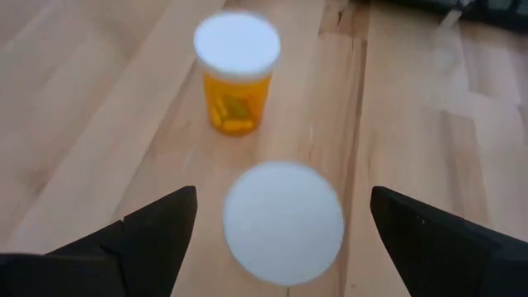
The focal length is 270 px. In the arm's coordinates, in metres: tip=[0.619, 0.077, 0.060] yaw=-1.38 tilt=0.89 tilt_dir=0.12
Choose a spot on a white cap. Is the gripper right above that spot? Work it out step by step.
White cap: pixel (283, 222)
Spot straight below the gripper: (287, 195)
Offset right in the image ≈ -0.004 m
Offset up in the image ≈ -0.014 m
Image right, in the arm's axes = (cos(yaw), sin(yaw)) = (cos(-1.38), sin(-1.38)) = (0.190, -0.982)
Image up, in the arm's axes = (-sin(yaw), cos(yaw)) = (0.982, 0.190)
Move = offset right × image right + offset up × image up = -0.004 × (0.190, -0.982) + (-0.014) × (0.982, 0.190) = (-0.015, 0.001) m
Goal = tip + move = (0.619, 0.077) + (-0.015, 0.001) = (0.604, 0.078) m
Length of the move = √((-0.015)² + 0.001²) = 0.015 m
Lined up (within 0.02 m)? 0.015 < 0.02, so yes
